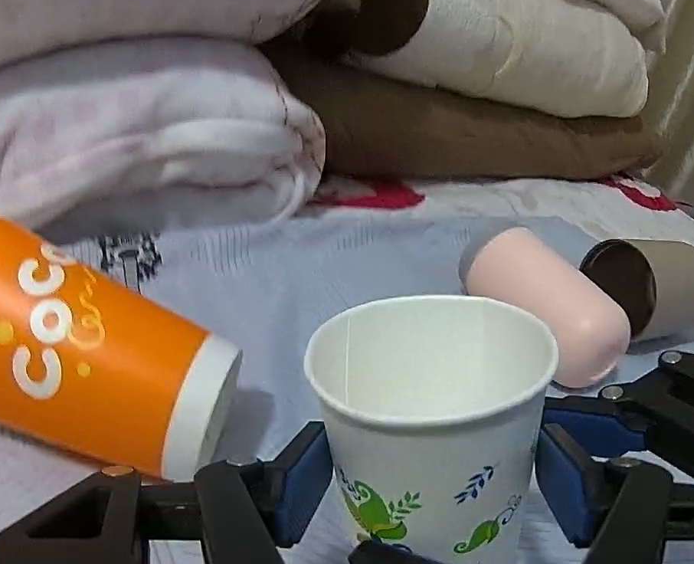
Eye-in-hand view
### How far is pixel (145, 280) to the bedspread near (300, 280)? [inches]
About 4 inches.

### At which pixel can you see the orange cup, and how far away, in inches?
(63, 357), 7 inches

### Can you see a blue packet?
No.

